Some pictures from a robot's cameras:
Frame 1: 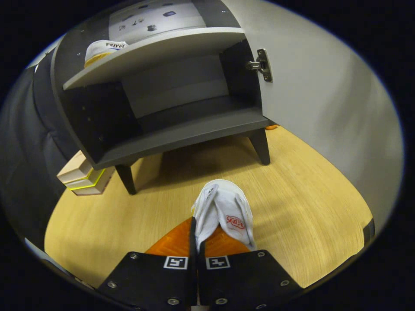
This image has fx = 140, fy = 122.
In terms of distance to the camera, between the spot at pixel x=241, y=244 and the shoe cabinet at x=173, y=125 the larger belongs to the shoe cabinet at x=173, y=125.
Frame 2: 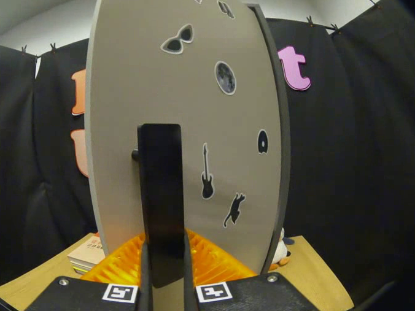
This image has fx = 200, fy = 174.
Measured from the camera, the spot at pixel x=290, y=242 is 803 mm away.
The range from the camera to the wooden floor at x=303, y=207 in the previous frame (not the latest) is 184 mm.
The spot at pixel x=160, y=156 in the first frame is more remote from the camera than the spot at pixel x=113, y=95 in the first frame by 112 mm.
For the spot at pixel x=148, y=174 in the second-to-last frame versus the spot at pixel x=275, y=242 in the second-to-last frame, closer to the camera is the spot at pixel x=275, y=242 in the second-to-last frame.
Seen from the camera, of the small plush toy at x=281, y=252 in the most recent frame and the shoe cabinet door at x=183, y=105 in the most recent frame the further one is the small plush toy.
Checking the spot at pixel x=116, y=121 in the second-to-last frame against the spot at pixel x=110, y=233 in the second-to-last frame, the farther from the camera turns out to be the spot at pixel x=116, y=121 in the second-to-last frame.
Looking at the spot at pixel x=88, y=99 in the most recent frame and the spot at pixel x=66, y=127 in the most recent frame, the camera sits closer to the spot at pixel x=88, y=99 in the most recent frame.
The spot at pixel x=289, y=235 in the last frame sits 895 mm from the camera.
